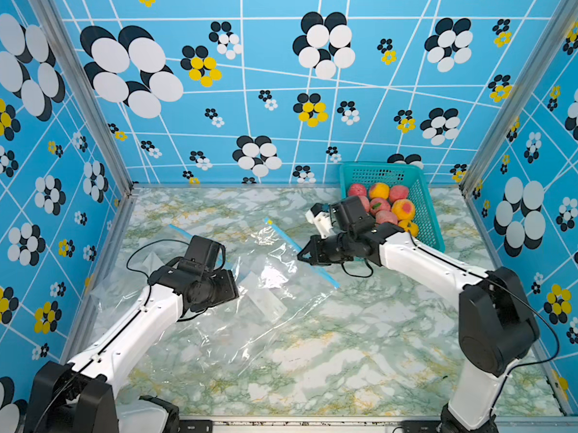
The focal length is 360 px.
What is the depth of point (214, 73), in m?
0.971
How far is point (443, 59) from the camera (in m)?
0.931
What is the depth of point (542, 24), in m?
0.862
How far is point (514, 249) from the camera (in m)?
1.032
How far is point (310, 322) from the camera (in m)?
0.925
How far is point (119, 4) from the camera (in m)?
0.833
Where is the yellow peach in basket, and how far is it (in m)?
(380, 190), 1.143 m
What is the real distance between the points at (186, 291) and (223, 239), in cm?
51.2
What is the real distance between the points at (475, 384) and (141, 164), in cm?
109.3
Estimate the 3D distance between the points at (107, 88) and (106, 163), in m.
0.254
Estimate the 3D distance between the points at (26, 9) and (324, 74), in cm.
71.2
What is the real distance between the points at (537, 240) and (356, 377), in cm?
60.5
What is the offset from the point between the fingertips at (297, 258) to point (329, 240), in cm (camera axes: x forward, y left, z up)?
-9.6, -6.6, 5.1
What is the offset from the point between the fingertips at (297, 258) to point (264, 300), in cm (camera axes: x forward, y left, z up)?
1.1, 8.4, -10.9
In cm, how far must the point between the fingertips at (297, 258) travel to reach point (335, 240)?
14.2
